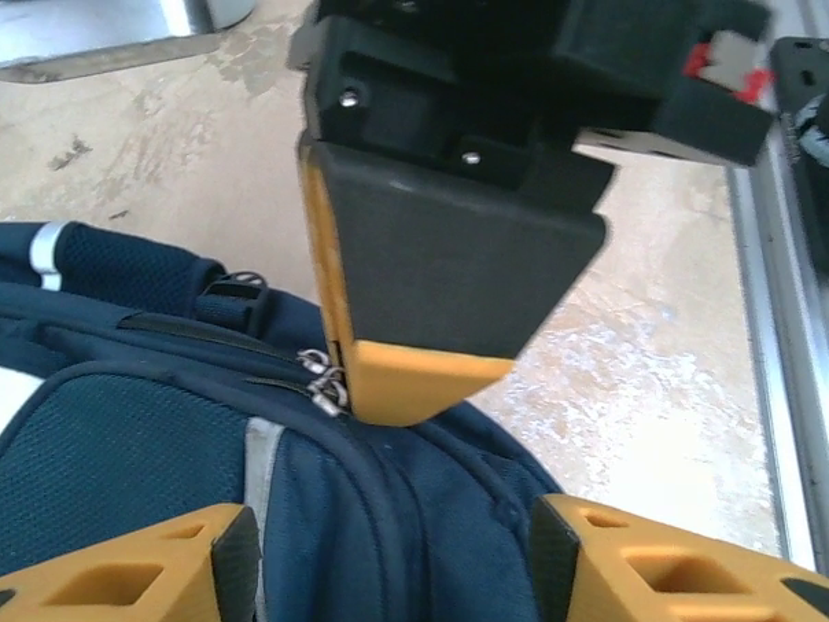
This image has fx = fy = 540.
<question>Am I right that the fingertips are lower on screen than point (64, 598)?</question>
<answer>no</answer>
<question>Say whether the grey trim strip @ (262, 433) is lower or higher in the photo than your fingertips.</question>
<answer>higher</answer>
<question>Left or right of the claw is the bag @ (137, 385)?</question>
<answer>left</answer>
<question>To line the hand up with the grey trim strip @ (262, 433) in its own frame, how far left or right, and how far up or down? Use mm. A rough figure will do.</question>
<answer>37 millimeters left; 26 millimeters down</answer>
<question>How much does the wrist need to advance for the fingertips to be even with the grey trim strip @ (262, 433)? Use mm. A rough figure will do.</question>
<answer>approx. 58 millimeters</answer>
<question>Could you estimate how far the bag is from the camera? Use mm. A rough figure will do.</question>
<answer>approx. 166 millimeters</answer>
